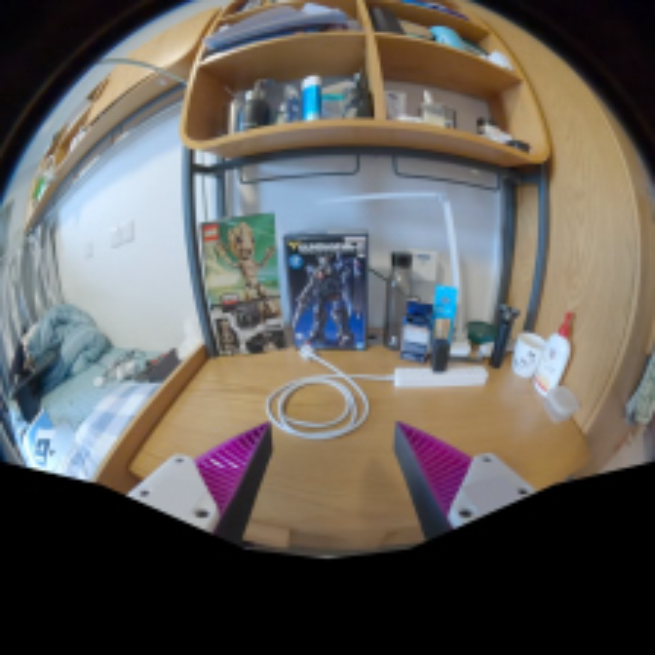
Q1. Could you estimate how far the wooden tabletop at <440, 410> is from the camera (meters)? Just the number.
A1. 0.446

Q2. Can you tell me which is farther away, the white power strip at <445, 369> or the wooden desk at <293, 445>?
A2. white power strip

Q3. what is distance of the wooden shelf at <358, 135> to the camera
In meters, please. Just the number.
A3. 0.423

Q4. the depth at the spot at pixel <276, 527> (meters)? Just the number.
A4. 0.253

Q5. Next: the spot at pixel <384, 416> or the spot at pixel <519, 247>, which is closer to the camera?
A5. spot at pixel <384, 416>

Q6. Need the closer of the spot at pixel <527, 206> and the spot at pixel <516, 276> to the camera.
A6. spot at pixel <527, 206>

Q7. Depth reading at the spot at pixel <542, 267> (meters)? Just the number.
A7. 0.458

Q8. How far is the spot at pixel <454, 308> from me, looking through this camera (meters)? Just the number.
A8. 0.563

